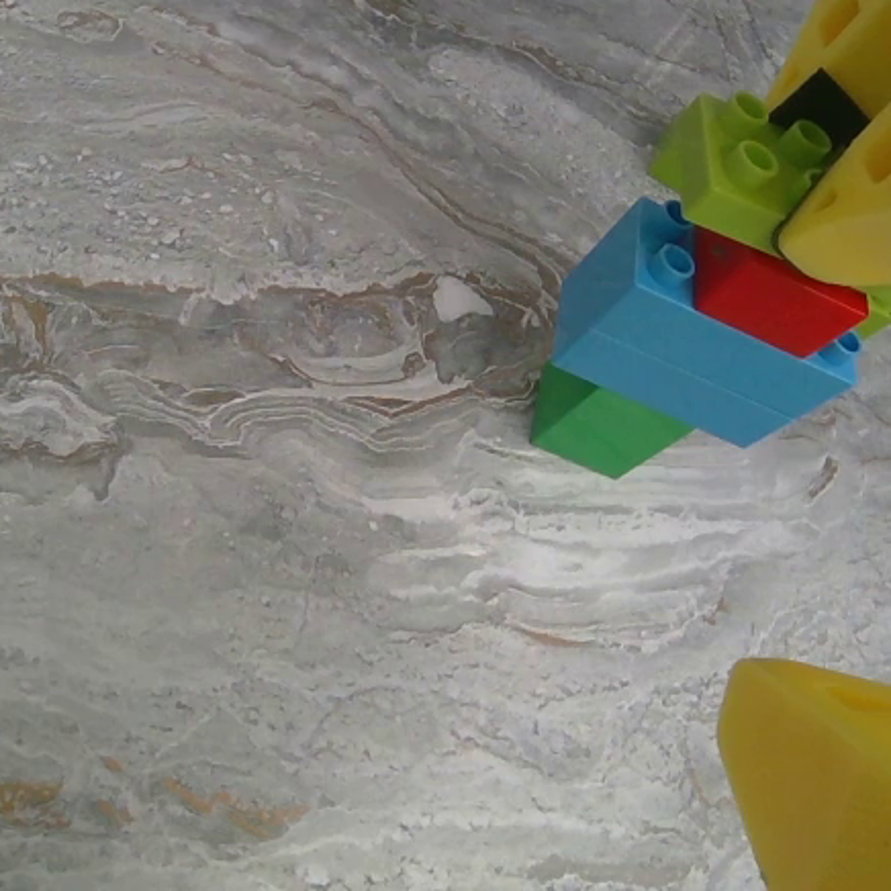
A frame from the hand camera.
Ignoring sideways offset, the blue block at (628, 297) is ahead of the fingertips along the gripper's axis by 114 millimeters.
The gap from the gripper tips to the green brick at (587, 426) is around 164 millimeters.
In the plane at right angles to the fingers, the tool must move to align with the blue block at (628, 297) by 66 millimeters right and 12 millimeters up.
